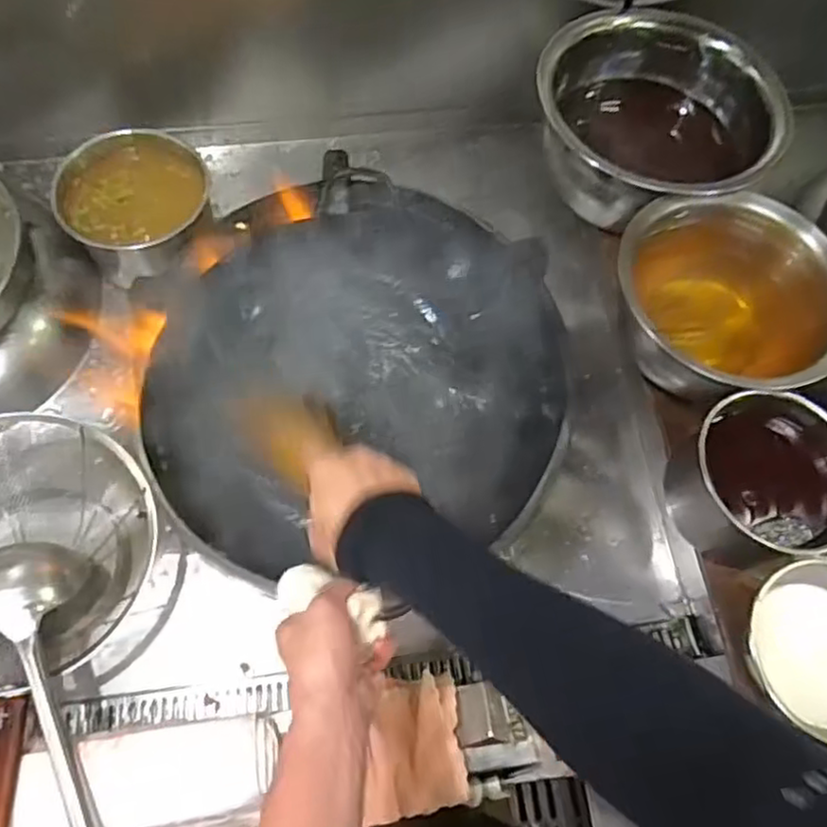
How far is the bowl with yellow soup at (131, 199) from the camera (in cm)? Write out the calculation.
Edge pixels: (87, 249), (194, 148)
True span ≈ 19.6 cm
Span in the image = √((194 - 87)² + (249 - 148)²) = 147 px
Focal length ≈ 680 px
Distance = focal length × true span / span in the image = 680 × 19.6 / 147 = 90.7 cm
